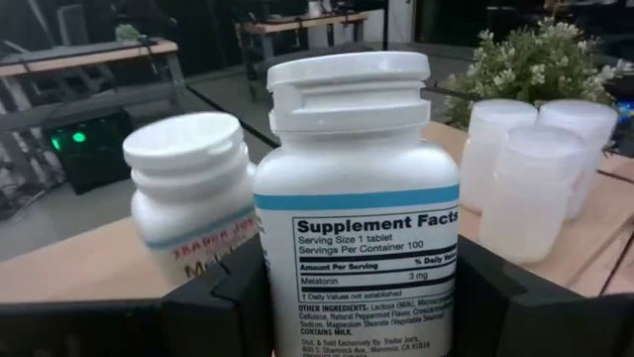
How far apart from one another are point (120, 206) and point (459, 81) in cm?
242.8

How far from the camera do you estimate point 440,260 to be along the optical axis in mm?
72

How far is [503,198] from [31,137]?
315.2 centimetres

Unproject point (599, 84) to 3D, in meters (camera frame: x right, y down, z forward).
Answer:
(0.282, -0.098, 0.320)

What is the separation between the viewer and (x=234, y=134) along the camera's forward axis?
0.113 metres

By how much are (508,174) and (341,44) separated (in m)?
4.726

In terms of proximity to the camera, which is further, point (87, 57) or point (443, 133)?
point (87, 57)

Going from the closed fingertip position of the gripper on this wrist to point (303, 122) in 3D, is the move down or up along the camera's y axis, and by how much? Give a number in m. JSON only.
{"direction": "up", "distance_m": 0.032}

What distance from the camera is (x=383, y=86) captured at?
0.067 metres

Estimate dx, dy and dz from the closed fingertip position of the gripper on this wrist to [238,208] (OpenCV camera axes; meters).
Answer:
(-0.040, -0.009, 0.008)

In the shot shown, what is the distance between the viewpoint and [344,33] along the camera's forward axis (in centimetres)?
443.3

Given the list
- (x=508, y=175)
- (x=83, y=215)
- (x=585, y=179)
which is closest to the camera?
(x=508, y=175)

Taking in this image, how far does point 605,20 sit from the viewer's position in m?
2.279

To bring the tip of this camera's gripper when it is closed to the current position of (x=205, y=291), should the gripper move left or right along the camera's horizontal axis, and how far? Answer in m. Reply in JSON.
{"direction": "left", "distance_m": 0.033}

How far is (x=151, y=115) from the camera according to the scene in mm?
3203

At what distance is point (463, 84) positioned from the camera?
0.377 m

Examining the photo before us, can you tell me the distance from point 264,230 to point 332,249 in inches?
0.65

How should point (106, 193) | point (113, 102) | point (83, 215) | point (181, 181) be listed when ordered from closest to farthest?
point (181, 181) → point (83, 215) → point (106, 193) → point (113, 102)

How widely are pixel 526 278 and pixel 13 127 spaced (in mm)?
3187

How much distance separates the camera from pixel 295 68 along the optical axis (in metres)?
0.068

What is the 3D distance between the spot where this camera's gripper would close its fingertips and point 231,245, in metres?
0.045

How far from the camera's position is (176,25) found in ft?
12.279

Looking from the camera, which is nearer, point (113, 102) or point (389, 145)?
point (389, 145)

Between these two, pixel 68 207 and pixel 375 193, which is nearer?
pixel 375 193

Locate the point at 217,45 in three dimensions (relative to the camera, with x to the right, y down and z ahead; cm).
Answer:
(-132.4, -177.0, 412.6)

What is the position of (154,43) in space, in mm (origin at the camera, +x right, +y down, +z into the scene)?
(-1354, -1134, 2597)

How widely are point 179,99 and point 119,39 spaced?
864 mm
